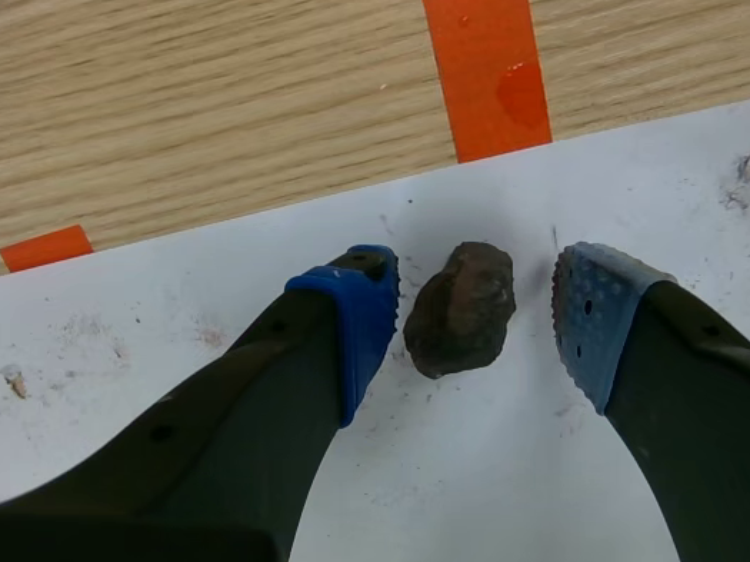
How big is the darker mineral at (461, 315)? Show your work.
True size ≈ 3.1 cm
Edges: (436, 378), (491, 246)
Size in pixels = √((491 - 436)² + (378 - 246)²) = 143 px
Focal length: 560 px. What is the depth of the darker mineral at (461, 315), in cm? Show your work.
Distance = focal length · true size / size in pixels = 560 · 3.1 / 143 = 12.1 cm
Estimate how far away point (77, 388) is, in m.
0.131
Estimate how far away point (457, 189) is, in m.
0.118
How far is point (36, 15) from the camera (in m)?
0.108
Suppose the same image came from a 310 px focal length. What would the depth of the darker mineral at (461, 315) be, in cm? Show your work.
Distance = focal length · true size / size in pixels = 310 · 3.1 / 143 = 6.7 cm
